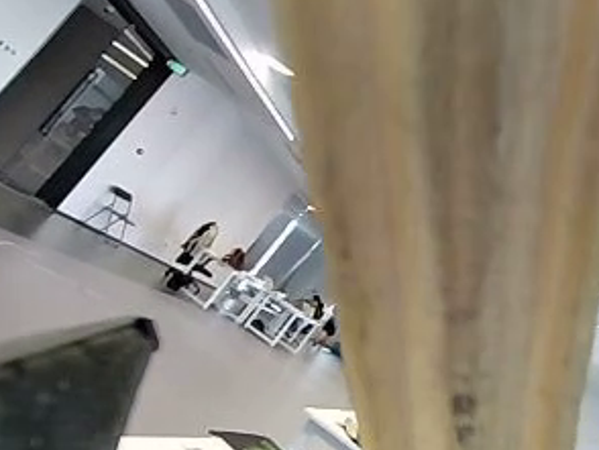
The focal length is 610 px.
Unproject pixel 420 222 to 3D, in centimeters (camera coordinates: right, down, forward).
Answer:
(1.1, 0.0, 5.7)

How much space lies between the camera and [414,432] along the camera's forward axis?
0.268ft

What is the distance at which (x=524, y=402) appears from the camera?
0.231 ft

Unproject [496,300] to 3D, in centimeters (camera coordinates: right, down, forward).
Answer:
(2.0, 0.7, 6.0)

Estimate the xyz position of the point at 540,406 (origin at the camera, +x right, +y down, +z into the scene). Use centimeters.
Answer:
(3.0, 2.3, 7.2)

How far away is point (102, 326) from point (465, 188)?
0.177 ft

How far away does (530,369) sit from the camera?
66 mm

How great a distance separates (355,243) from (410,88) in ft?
0.06

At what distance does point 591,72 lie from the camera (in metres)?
0.05

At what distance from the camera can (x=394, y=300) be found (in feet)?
0.21

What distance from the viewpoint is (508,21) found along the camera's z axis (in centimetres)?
4.5

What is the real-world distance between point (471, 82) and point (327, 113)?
0.48 inches

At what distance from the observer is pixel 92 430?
80 mm

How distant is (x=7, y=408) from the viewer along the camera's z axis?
0.07 meters

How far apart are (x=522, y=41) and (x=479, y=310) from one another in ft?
0.09

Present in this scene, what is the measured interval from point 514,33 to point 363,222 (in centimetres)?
2.1

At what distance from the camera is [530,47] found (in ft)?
0.15
